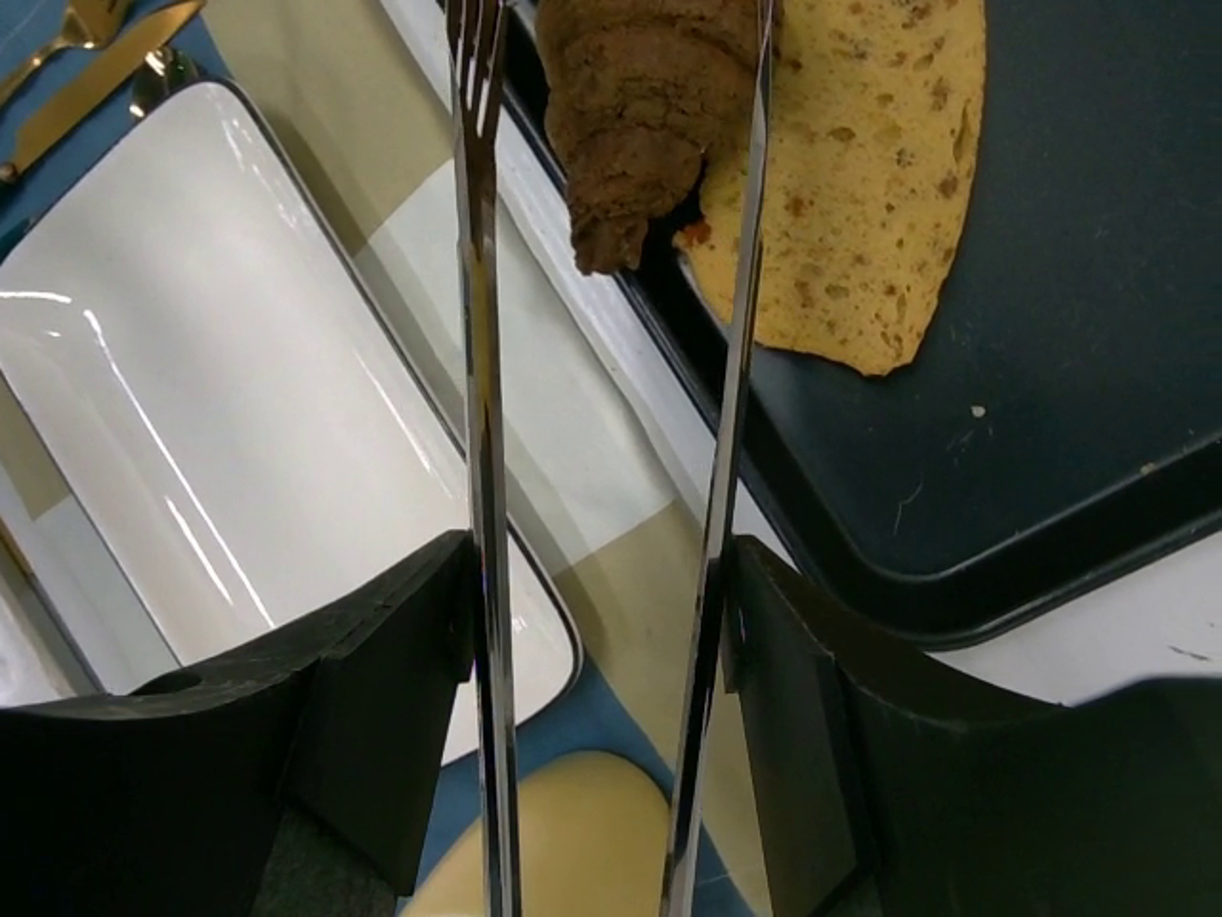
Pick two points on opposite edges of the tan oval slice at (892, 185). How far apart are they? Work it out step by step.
Real size ≈ 5.5 cm
Opposite edges: (769, 176), (969, 191)
Apparent size = √((969 - 769)² + (191 - 176)²) = 201 px
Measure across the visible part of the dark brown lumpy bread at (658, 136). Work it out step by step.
Real size ≈ 5.2 cm
Opposite edges: (548, 136), (732, 136)
Apparent size = 732 - 548 = 184 px
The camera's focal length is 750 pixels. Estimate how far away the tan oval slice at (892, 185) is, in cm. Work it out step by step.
Depth = focal length × real size / apparent size = 750 × 5.5 / 201 = 20.5 cm
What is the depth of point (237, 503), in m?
0.284
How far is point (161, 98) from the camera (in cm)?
28.1
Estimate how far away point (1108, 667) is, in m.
0.235
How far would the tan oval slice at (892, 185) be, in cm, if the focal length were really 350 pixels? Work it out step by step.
Depth = focal length × real size / apparent size = 350 × 5.5 / 201 = 9.6 cm
